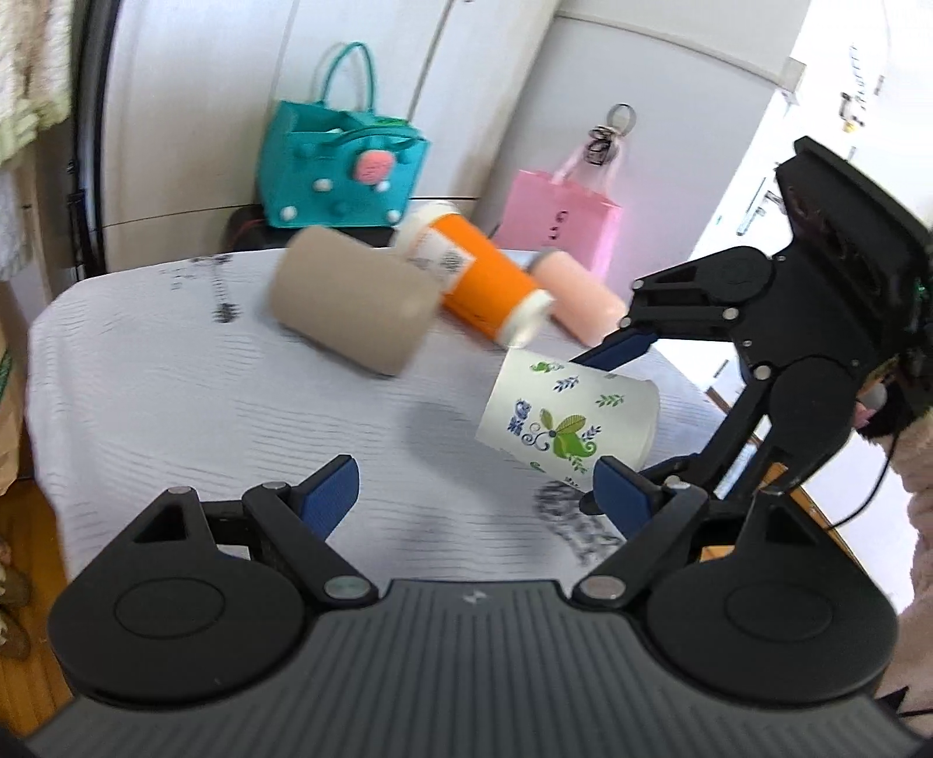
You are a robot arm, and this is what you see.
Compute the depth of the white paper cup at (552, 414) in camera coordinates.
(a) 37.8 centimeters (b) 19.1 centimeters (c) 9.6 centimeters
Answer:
(b) 19.1 centimeters
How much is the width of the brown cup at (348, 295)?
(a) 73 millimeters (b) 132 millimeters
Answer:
(a) 73 millimeters
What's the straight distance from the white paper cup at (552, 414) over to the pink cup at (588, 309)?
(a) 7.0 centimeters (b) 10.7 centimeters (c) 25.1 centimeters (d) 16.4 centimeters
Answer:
(c) 25.1 centimeters
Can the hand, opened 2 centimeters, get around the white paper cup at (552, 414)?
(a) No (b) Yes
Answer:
(a) No
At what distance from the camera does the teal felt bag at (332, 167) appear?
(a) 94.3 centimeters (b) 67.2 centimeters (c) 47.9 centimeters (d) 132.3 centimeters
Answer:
(b) 67.2 centimeters
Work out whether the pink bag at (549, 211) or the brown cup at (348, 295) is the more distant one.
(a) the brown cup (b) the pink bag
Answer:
(b) the pink bag
